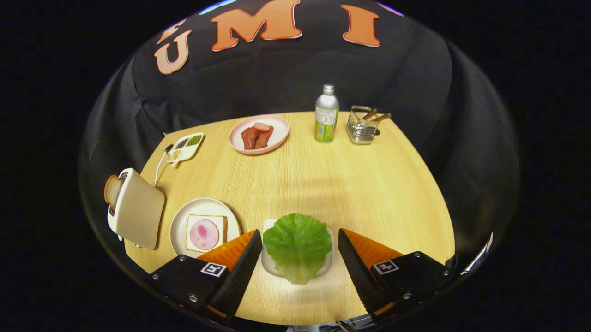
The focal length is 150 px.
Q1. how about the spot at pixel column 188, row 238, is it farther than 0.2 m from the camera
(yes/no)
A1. Yes.

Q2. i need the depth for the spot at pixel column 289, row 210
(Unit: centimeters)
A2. 32.4 cm, roughly.

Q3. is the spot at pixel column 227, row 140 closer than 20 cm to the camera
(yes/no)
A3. No.

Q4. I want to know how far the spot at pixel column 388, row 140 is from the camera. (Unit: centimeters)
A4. Roughly 47.7 cm from the viewpoint.

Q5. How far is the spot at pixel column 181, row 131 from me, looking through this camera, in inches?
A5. Estimated at 24.1 in.

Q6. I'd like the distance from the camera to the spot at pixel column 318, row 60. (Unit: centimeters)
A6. It's 44.6 cm away.

